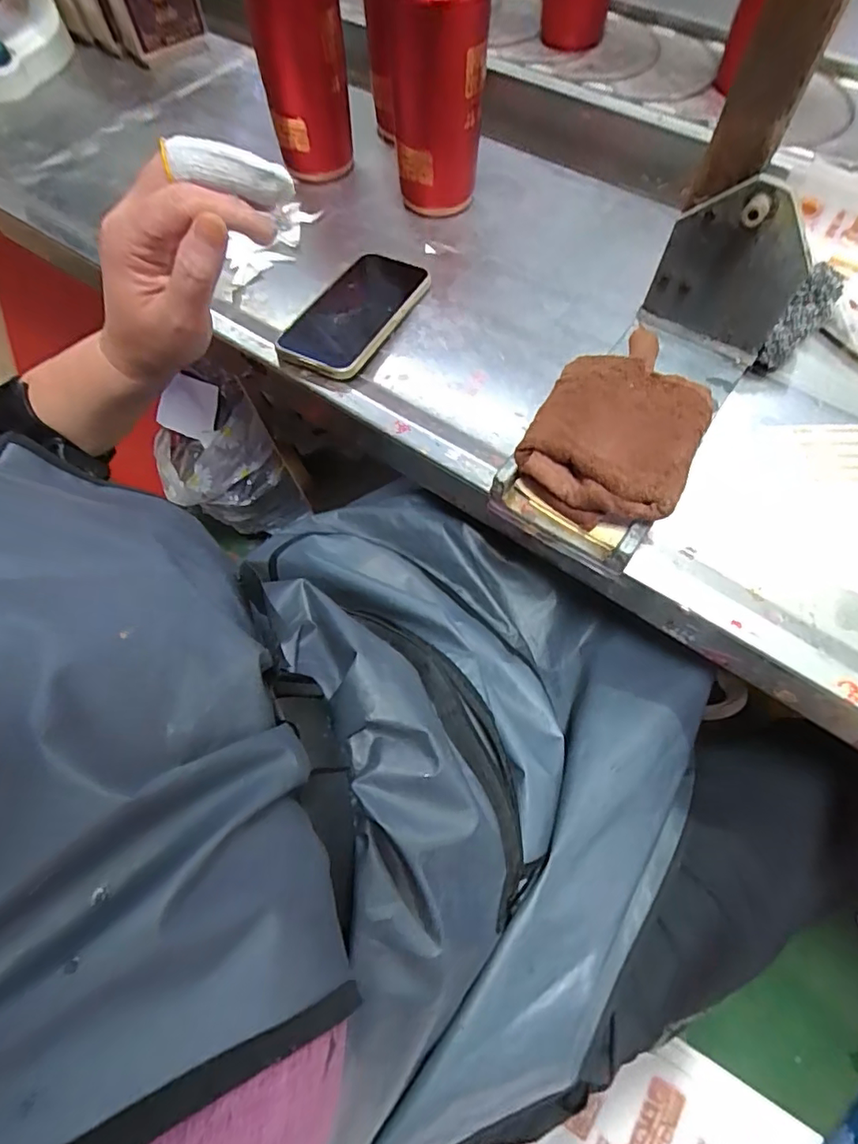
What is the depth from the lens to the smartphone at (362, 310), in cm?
47.7
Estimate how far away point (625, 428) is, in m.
0.361
